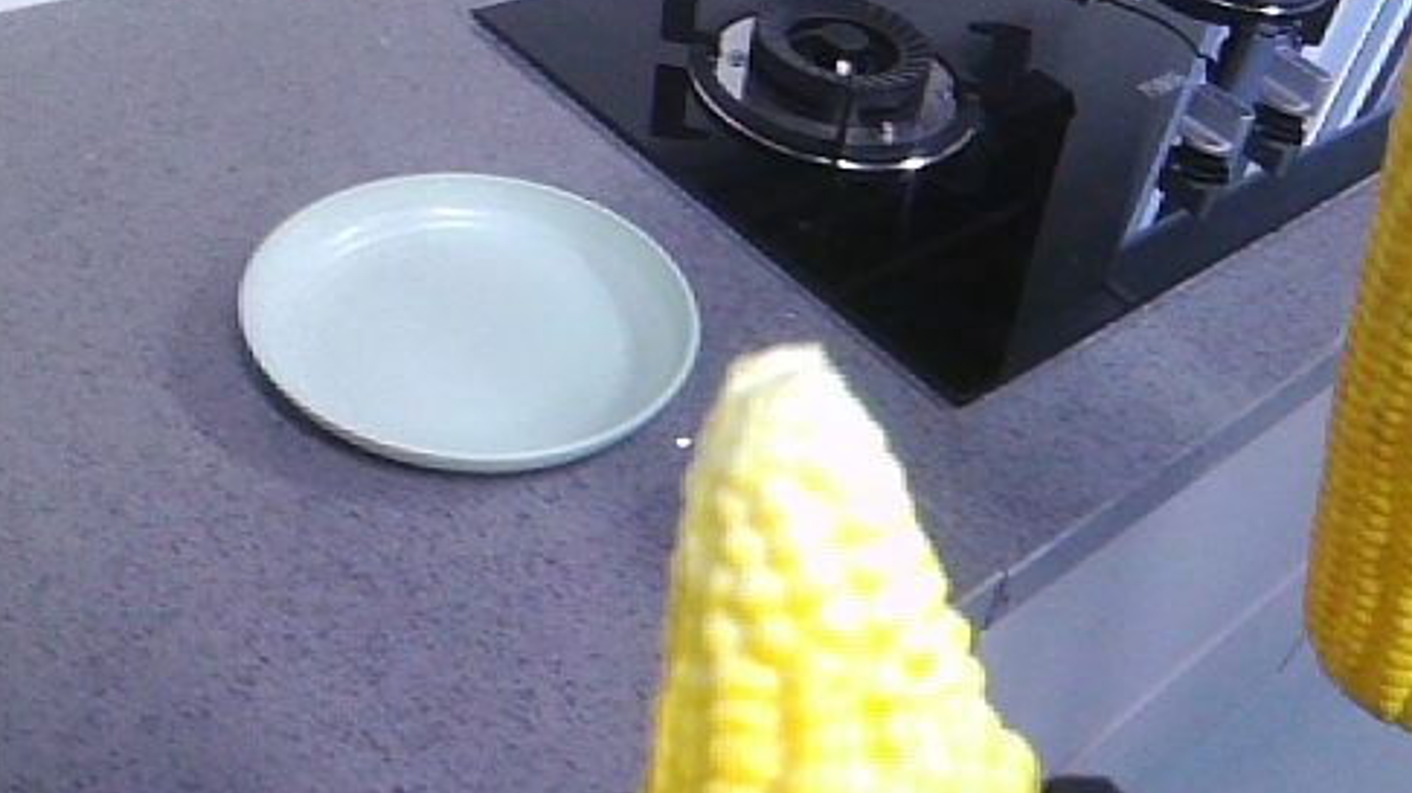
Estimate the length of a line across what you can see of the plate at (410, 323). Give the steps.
Actual size ≈ 19.7 cm
Edges: (242, 323), (698, 323)
Size in the image = 698 - 242 = 456 px
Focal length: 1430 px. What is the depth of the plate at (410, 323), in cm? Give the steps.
Distance from the camera = focal length × actual size / size in the image = 1430 × 19.7 / 456 = 61.8 cm
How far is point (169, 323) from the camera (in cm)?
63.1
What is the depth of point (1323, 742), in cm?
170.7
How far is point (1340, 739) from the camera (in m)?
1.699
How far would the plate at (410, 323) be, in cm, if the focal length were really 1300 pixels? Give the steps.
Distance from the camera = focal length × actual size / size in the image = 1300 × 19.7 / 456 = 56.2 cm
